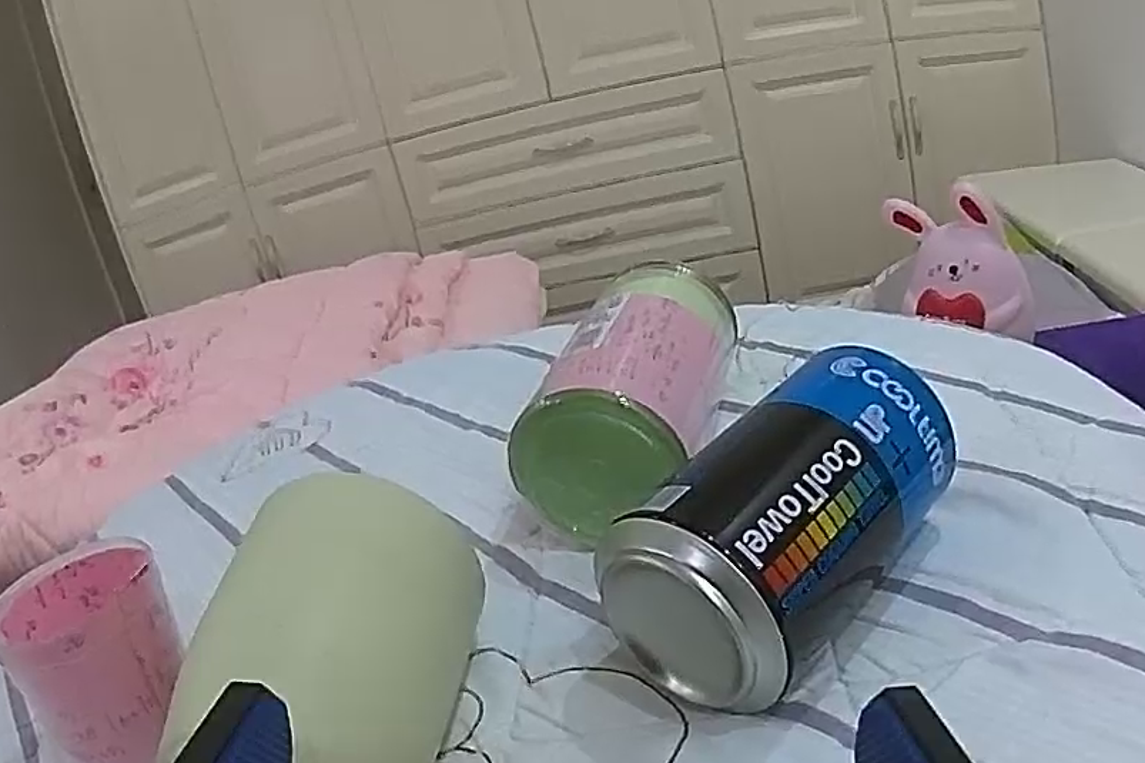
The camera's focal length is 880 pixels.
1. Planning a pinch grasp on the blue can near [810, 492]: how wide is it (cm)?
about 5.4 cm
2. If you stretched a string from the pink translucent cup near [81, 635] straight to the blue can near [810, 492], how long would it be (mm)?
about 212 mm
